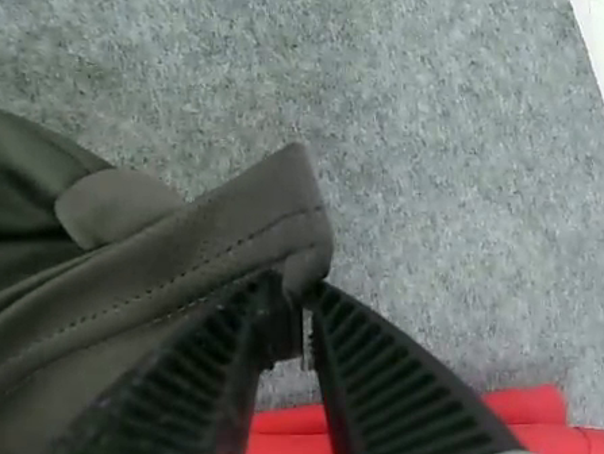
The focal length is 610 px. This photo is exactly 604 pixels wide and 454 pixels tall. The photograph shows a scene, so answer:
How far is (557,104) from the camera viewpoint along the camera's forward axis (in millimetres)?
300

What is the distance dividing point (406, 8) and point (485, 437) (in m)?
0.205

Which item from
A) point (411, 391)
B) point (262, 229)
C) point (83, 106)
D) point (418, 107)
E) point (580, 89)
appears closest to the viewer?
point (411, 391)

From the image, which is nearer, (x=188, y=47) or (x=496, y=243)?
(x=188, y=47)

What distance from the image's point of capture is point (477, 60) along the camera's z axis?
0.271m

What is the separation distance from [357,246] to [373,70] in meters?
0.071

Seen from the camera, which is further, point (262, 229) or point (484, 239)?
point (484, 239)

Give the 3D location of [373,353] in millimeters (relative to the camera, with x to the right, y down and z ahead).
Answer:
(13, 22, 109)

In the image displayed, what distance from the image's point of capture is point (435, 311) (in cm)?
24.9

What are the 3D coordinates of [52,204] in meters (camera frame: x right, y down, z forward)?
(-0.064, -0.006, 0.161)

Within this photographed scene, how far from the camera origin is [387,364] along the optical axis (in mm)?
105

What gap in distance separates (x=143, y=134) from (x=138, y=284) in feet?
0.229

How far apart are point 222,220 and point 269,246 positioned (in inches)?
0.48

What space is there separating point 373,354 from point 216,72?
0.442 ft

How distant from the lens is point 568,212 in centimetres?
29.9

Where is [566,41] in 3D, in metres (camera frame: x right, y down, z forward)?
(0.136, -0.096, 0.306)

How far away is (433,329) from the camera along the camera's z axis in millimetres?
248

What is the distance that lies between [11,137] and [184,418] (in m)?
0.098

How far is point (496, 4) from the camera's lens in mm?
280

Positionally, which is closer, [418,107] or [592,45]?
[418,107]

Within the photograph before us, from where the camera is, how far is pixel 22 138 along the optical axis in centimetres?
15.9

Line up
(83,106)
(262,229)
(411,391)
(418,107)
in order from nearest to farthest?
(411,391), (262,229), (83,106), (418,107)

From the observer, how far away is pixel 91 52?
0.195m
